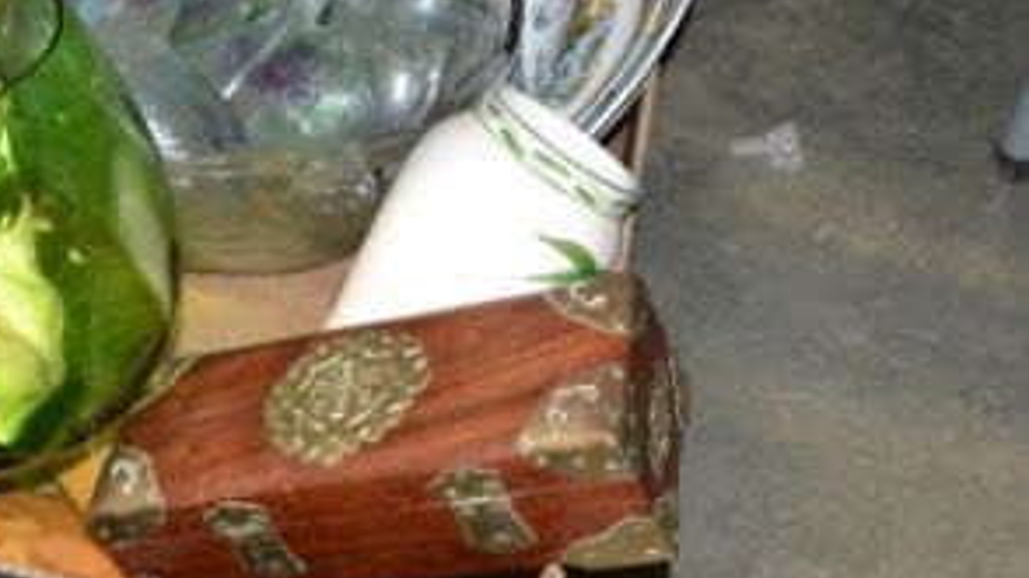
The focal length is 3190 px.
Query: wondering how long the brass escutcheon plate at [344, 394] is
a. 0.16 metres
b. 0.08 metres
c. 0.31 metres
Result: b
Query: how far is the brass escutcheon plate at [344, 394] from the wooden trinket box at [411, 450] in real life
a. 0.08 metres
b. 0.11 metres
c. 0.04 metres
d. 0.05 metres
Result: d
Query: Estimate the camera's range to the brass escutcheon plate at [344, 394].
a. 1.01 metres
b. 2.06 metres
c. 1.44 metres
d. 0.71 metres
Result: c
